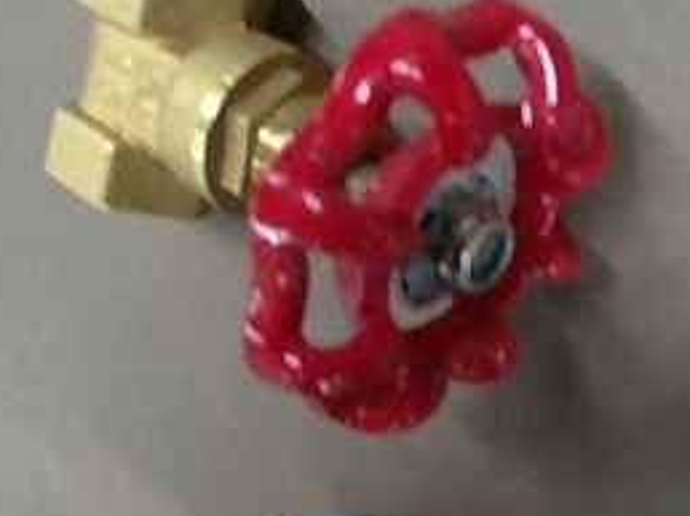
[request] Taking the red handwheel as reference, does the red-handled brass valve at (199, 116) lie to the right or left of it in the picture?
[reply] left
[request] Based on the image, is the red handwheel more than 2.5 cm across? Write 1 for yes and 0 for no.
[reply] 1
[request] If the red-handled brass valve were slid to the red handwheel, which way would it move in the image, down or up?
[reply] down
